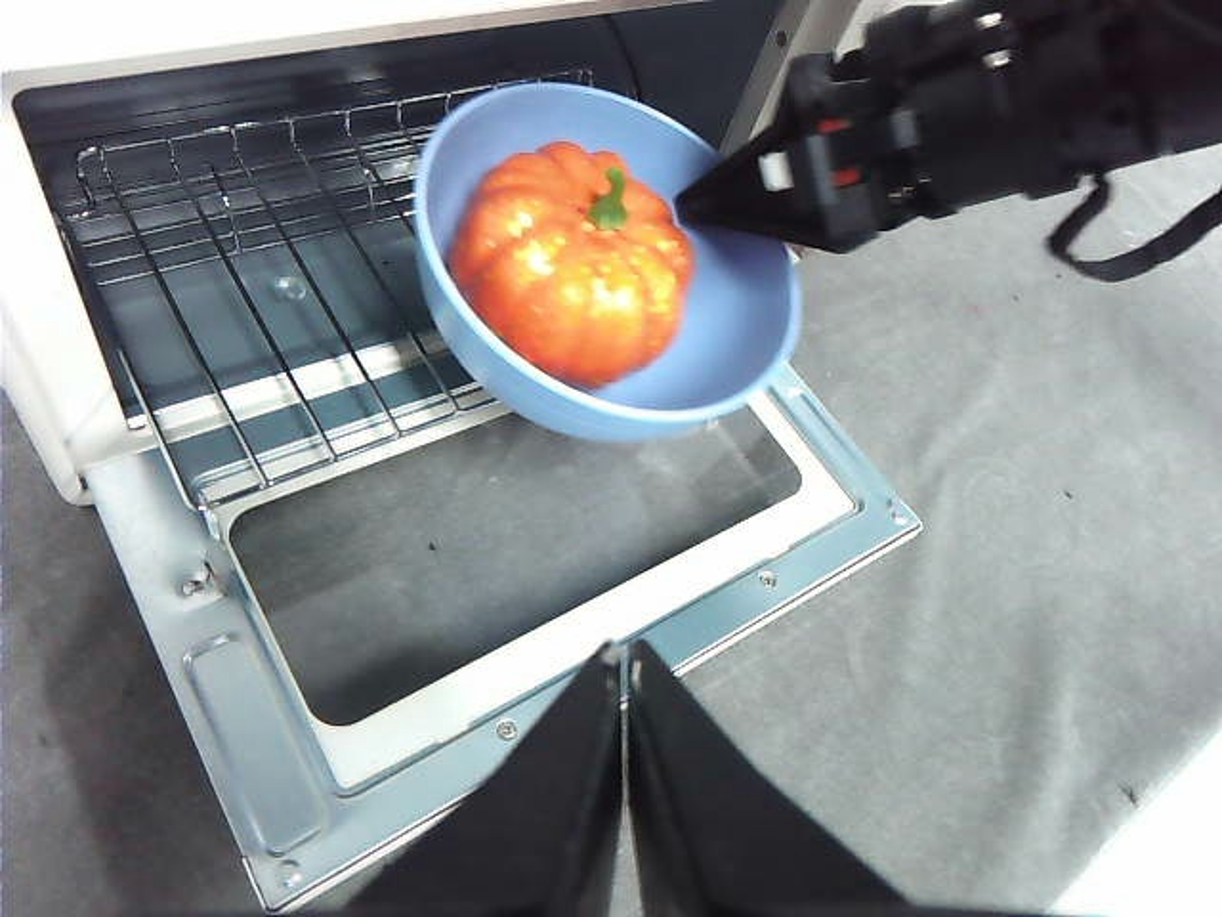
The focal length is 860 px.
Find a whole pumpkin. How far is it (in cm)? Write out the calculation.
Position in the image: (569, 260)
Edge pixels: (485, 176), (665, 348)
Span in the image = sqrt((665 - 485)^2 + (348 - 176)^2) = 249 px
Physical span: about 9.0 cm
Depth = focal length * physical span / span in the image = 860 * 9.0 / 249 = 31.1 cm
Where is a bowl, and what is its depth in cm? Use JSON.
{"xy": [736, 354], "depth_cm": 33.8}
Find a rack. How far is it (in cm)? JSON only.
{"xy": [249, 249], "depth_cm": 39.3}
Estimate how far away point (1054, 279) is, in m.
0.591
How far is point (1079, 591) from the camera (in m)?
0.448
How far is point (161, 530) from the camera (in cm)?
29.7
